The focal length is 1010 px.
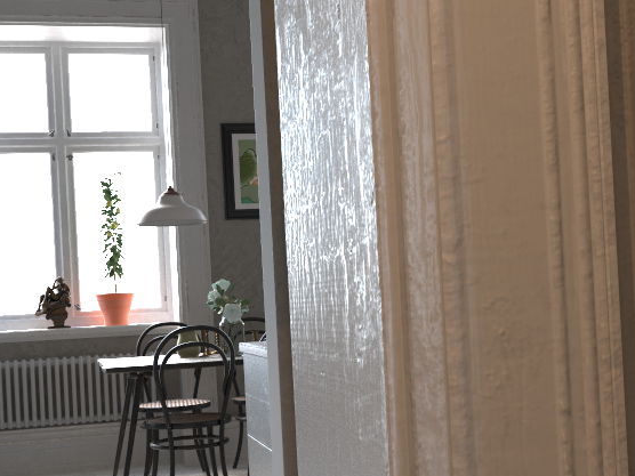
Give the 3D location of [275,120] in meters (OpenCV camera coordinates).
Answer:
(-0.13, -0.36, 3.10)

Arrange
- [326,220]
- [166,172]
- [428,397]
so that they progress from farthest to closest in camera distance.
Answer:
[166,172] → [326,220] → [428,397]

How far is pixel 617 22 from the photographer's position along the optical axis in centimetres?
96

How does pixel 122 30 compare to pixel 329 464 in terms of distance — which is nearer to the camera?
pixel 329 464

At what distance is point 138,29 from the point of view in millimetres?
6448

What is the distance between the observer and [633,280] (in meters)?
0.94

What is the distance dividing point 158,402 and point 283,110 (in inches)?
196

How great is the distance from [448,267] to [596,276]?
0.14m

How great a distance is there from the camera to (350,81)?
943 millimetres

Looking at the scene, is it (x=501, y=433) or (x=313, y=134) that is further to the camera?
(x=313, y=134)

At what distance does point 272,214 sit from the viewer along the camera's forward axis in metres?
3.07

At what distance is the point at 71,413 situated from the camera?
6347 mm

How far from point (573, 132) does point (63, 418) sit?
5803mm

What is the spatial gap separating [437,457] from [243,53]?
19.4ft

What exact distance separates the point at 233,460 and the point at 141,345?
95cm

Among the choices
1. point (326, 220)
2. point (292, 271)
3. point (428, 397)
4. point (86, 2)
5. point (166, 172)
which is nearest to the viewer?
point (428, 397)

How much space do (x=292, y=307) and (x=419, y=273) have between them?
1.22 feet

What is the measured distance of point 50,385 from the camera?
6232 mm

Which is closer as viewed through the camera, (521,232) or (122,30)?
(521,232)

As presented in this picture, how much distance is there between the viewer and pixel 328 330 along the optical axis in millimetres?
1050

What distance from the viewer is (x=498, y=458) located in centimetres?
86

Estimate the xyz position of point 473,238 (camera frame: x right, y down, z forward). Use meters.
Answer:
(0.13, 0.00, 0.87)

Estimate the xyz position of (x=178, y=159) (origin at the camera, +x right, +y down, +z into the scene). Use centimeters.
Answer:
(-87, -49, 639)
